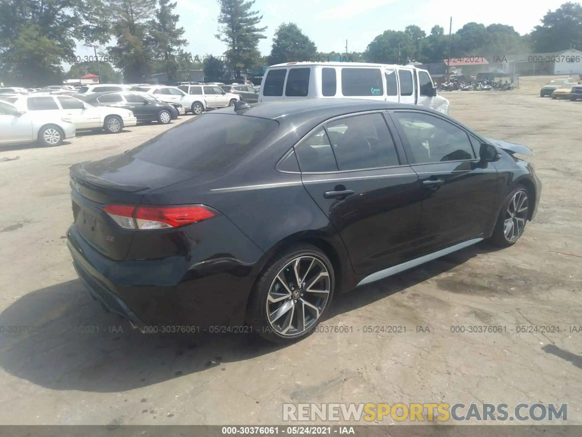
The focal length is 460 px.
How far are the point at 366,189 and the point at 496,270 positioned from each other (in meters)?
1.99

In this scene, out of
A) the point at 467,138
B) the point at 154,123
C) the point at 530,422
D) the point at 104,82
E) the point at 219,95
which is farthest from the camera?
the point at 104,82

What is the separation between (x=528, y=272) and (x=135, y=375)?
3.78 meters

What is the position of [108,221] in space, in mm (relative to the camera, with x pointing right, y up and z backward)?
(-1170, -20, -2963)

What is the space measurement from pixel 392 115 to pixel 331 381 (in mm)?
2256

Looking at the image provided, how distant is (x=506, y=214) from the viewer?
4.97 metres

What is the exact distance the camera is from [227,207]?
2.94m

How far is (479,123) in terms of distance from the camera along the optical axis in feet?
61.4

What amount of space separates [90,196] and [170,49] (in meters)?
63.9

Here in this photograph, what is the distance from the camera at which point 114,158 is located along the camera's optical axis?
150 inches

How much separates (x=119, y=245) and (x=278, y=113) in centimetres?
156

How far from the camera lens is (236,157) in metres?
3.18

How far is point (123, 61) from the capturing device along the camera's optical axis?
5775cm

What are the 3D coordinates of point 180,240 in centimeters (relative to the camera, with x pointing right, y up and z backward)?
(-67, -13, -280)

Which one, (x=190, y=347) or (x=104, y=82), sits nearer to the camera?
(x=190, y=347)

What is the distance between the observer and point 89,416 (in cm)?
271

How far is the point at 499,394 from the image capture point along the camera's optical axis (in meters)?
2.89

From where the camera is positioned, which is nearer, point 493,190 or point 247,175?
point 247,175

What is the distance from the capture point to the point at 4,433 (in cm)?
259

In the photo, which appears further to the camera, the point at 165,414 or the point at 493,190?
the point at 493,190

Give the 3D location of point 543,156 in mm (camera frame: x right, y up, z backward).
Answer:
(5983, 1461, -10969)

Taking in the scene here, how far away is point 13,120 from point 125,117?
4535mm

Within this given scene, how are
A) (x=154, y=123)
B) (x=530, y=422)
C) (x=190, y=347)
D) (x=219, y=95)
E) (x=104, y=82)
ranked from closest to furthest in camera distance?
(x=530, y=422)
(x=190, y=347)
(x=154, y=123)
(x=219, y=95)
(x=104, y=82)
